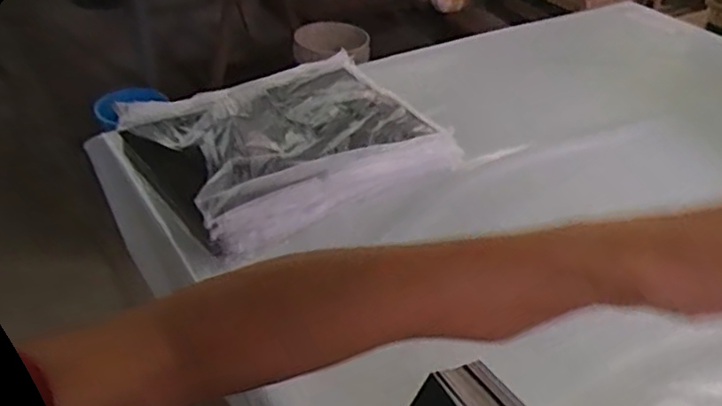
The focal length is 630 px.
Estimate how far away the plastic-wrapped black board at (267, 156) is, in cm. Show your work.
Endpoints: (212, 243), (454, 138)
Physical span ≈ 36.8 cm
Span in the image = √((454 − 212)² + (243 − 138)²) = 264 px
Distance from the camera = focal length × physical span ÷ span in the image = 630 × 36.8 ÷ 264 = 87.8 cm
